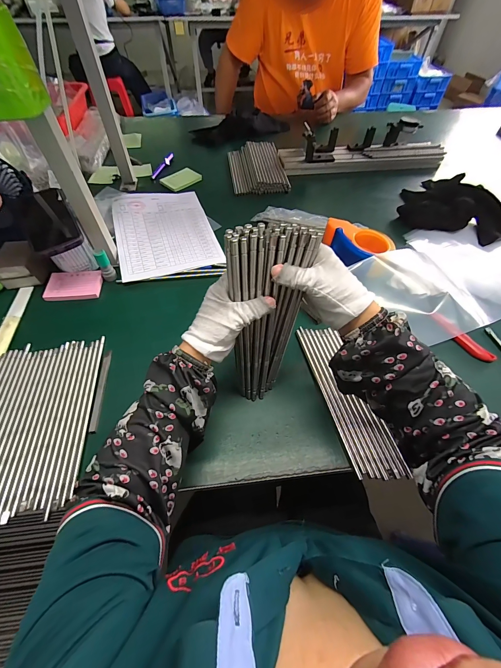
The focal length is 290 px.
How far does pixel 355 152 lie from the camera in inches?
32.25

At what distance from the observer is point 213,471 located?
1.231 ft

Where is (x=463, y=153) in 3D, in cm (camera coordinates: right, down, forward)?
(79.3, -67.3, 107.3)

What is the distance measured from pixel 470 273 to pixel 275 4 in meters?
1.09

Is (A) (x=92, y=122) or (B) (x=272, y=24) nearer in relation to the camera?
(A) (x=92, y=122)

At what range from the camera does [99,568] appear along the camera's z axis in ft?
0.67

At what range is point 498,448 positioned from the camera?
0.26m

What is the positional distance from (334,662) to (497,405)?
47.1 centimetres

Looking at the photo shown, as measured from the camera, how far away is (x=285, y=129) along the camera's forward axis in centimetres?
97.1

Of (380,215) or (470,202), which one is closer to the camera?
(470,202)

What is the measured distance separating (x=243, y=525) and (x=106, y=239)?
0.56 meters

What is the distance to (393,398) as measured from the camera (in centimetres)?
30.4

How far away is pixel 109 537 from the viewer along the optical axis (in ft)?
0.75

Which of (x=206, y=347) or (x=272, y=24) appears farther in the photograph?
(x=272, y=24)

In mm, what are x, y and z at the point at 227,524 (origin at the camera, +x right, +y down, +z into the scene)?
(-35, 292, 437)

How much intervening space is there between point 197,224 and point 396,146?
0.64 metres

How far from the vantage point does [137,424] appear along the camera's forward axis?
293mm

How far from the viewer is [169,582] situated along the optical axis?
23.0 cm

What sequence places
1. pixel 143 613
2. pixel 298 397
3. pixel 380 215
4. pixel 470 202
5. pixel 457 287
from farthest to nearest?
pixel 380 215, pixel 470 202, pixel 457 287, pixel 298 397, pixel 143 613

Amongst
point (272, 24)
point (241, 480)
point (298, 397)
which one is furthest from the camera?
point (272, 24)

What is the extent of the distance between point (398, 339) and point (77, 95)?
3.809 feet

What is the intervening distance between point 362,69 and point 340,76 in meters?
0.08

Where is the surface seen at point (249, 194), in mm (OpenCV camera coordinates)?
(-4, -365, 753)
